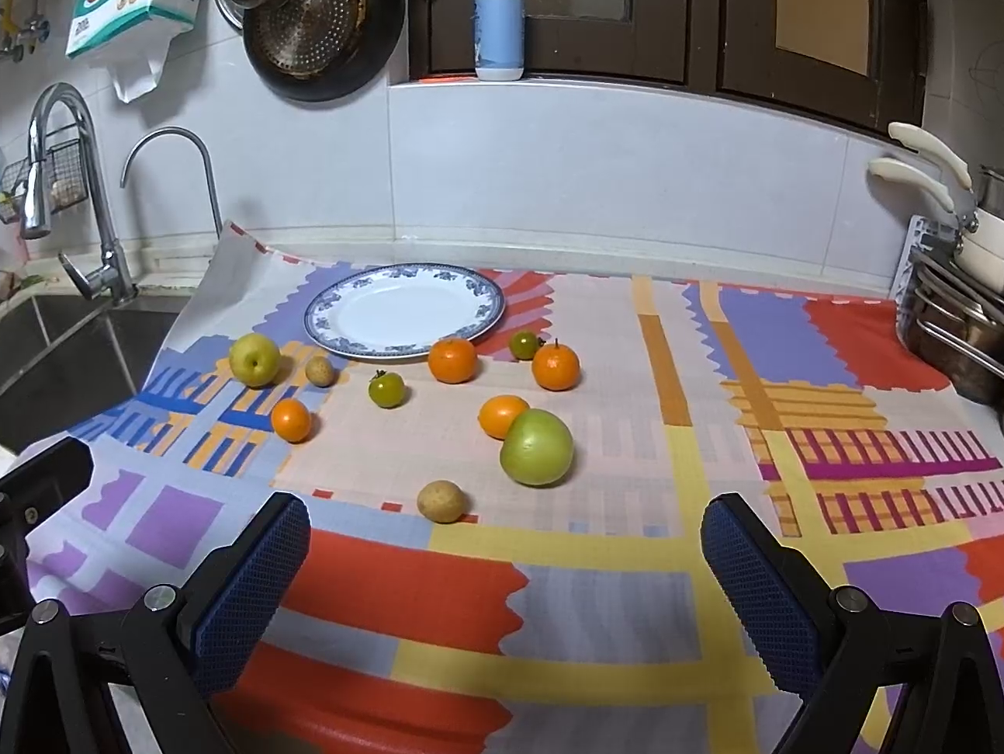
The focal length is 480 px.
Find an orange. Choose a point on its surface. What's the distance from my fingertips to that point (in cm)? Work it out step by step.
Where the fingertips would meet: at (509, 485), depth ≈ 12.9 cm
Orange: at (500, 415), depth ≈ 33.2 cm
Ahead = object depth − fingertip depth = 33.2 − 12.9 = 20.3 cm
Right of the fingertips ≈ -0.5 cm
Down from the fingertips ≈ 0.7 cm
Straight-line distance = √(ahead² + right² + down²) = √(20.3² + (-0.5)² + 0.7²) = 20.3 cm
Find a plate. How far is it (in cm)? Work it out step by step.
Pixel: (476, 293)
Edge pixels: (304, 323), (505, 302)
Span in the image = √((505 − 304)² + (323 − 302)²) = 202 px
Physical span ≈ 21.2 cm
Distance from the camera = focal length × physical span ÷ span in the image = 480 × 21.2 ÷ 202 = 50.4 cm
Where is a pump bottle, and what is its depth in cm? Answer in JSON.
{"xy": [499, 26], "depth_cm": 45.0}
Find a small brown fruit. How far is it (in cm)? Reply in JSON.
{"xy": [441, 501], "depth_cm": 26.8}
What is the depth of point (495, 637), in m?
0.211
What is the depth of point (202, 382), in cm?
39.3
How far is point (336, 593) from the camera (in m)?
0.227
